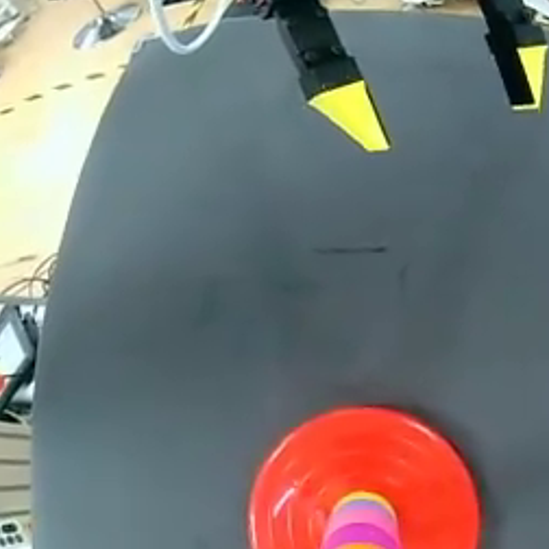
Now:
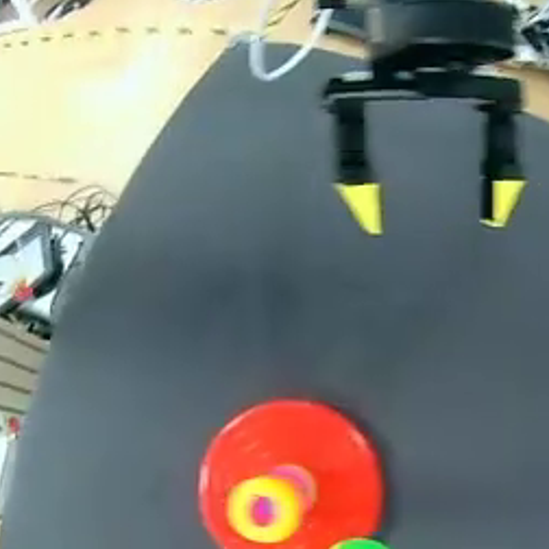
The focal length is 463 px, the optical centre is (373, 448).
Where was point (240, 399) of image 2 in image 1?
[269, 425]
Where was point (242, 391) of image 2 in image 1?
[269, 414]
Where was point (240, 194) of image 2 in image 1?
[195, 193]
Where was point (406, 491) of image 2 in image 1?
[500, 475]
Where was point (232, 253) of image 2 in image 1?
[206, 259]
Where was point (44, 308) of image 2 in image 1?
[31, 392]
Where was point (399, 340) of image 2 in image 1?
[438, 298]
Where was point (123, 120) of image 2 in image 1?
[62, 183]
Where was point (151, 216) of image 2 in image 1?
[102, 251]
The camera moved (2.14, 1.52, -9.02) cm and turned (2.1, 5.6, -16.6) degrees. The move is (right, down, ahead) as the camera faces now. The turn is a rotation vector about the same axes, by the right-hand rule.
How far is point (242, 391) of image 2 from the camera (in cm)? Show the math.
Match in image 1: (269, 414)
Lens distortion: small
Corrected for the turn = (269, 414) rotated by (-2.1, -5.6, 16.6) degrees = (233, 395)
Disparity in x = 233 - 242 = -9 px, too small to triangulate
Depth by eye ≈ 44.0 cm
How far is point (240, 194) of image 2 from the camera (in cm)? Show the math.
Match in image 1: (195, 193)
Lens distortion: too large to triangulate
Depth by eye ≈ 44.7 cm
